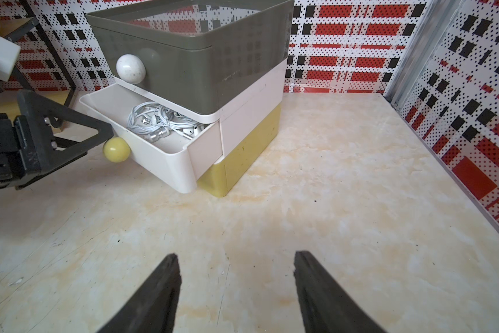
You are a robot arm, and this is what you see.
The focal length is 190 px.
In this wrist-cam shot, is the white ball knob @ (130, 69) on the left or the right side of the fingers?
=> Left, I think.
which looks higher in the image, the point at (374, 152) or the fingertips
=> In the image, the point at (374, 152) appears higher than the fingertips.
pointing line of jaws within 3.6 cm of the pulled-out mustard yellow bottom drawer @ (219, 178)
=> No.
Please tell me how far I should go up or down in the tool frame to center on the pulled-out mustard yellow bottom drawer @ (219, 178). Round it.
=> It's 6 cm down in the gripper's frame.
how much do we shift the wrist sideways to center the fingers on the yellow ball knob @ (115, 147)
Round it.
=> It comes to 14 cm to the left.
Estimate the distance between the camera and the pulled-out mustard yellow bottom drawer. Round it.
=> Its depth is about 28 cm.
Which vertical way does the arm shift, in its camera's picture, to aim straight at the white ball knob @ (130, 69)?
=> In the picture, up.
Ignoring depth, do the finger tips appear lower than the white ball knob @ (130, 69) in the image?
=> Yes.
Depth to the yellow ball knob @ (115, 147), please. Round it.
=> Approximately 22 cm.
